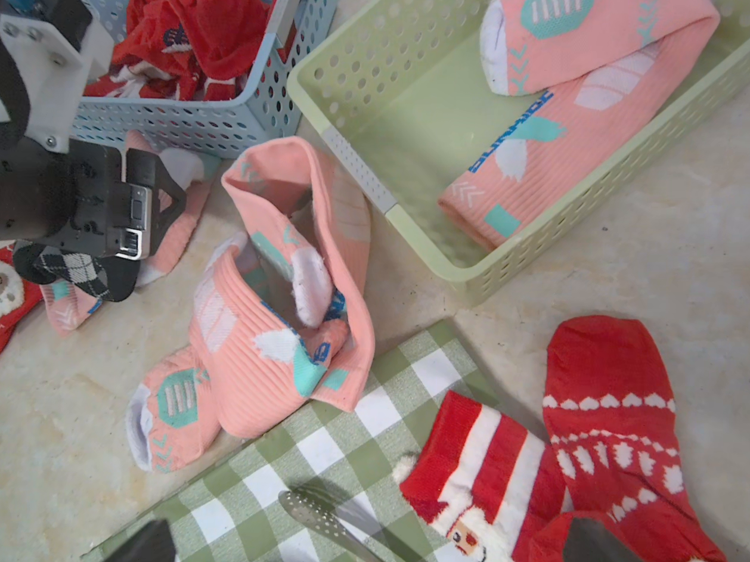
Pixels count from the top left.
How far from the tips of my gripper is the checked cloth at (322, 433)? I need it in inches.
Approximately 7.3 inches.

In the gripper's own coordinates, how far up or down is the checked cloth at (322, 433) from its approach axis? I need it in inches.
Down by 4.4 inches.

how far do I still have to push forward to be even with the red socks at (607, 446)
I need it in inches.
Approximately 4.3 inches.

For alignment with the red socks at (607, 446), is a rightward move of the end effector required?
Yes.

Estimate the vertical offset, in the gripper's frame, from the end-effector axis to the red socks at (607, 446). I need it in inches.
Down by 3.3 inches.

